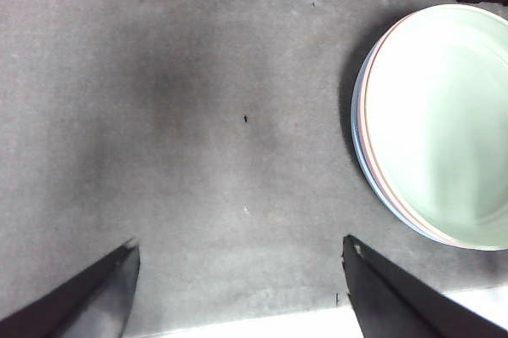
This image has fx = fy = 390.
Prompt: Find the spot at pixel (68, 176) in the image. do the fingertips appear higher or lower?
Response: lower

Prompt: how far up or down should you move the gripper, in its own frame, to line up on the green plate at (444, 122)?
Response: 0.021 m down

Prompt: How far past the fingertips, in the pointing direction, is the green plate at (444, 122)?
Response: 0.226 m

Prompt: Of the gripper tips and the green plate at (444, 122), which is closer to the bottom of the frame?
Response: the gripper tips

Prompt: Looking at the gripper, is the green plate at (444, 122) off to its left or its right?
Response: right

